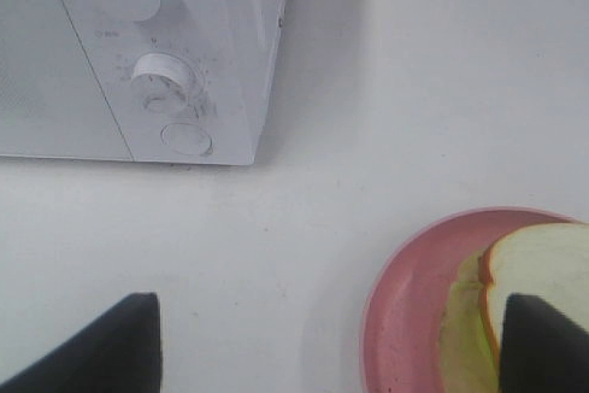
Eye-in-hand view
<question>If air were blown at the sandwich from the photo's middle outward, which way would the sandwich be pushed, right or left?
A) right
B) left</question>
<answer>A</answer>
<question>Should someone who says the sandwich appears right of the gripper in the wrist camera view be corrected?
A) yes
B) no</question>
<answer>B</answer>
